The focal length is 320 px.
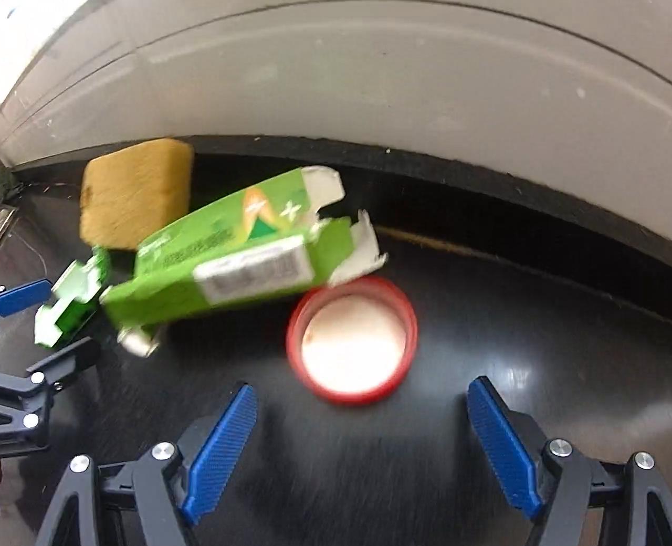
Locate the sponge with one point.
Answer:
[136, 201]

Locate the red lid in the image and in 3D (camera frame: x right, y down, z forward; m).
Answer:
(353,340), at (0.007, 0.027, 0.126)

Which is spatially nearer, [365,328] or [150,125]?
[365,328]

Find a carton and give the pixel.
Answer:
[68, 304]

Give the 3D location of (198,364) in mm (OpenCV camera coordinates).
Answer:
(-67, 42, 140)

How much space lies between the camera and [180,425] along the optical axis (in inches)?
4.88

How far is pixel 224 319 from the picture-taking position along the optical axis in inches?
5.96

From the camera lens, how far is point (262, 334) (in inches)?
5.68

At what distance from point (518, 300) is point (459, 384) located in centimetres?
5.2

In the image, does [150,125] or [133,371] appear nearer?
[133,371]

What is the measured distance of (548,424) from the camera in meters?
0.10

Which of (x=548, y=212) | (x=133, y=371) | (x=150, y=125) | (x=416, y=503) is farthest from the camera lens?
(x=150, y=125)

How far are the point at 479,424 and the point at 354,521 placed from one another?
6.0cm

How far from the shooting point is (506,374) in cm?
11.8

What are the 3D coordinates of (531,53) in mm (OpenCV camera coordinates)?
(66, -81, 79)

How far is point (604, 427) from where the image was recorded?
0.09m

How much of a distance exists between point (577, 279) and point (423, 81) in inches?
4.84

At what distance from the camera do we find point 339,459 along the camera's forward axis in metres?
0.11

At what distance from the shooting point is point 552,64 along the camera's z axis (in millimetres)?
78

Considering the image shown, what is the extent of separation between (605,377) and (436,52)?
0.16 metres
